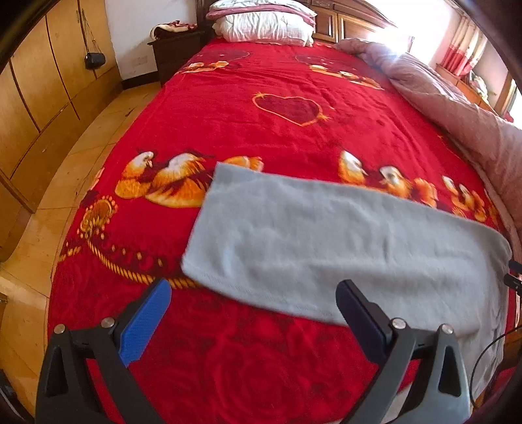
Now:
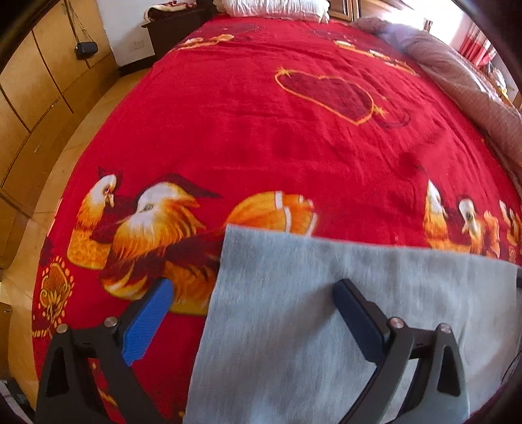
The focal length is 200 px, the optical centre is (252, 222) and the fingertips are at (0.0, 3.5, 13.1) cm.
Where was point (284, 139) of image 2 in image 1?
[251, 133]
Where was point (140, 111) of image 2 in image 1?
[162, 118]
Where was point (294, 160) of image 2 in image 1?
[255, 143]
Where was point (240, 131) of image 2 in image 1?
[227, 130]
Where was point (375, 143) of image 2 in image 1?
[311, 135]
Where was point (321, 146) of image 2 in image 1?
[272, 136]
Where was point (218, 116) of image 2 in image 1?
[213, 123]
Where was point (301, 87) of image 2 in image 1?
[269, 105]
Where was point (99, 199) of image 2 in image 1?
[140, 163]
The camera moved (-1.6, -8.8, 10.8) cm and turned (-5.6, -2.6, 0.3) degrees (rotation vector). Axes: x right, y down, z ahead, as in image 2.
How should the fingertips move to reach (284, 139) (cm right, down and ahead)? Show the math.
Match in image 1: (251, 133)
Lens distortion: too large to triangulate
Depth ≈ 15.5 cm
Right of the camera ≈ 2.6 cm
Down from the camera ≈ -6.9 cm
Offset = (right, down, depth) - fingertips = (2.6, -6.9, 15.5) - (0.0, 3.5, 13.1) = (2.6, -10.4, 2.4) cm
Would closing now pinch that exact spot? no
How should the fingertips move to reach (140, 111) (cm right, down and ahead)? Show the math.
Match in image 1: (162, 118)
Lens distortion: too large to triangulate
Depth ≈ 20.3 cm
Right of the camera ≈ -14.7 cm
Down from the camera ≈ -14.6 cm
Offset = (right, down, depth) - fingertips = (-14.7, -14.6, 20.3) - (0.0, 3.5, 13.1) = (-14.7, -18.1, 7.2) cm
Would closing now pinch that exact spot? no
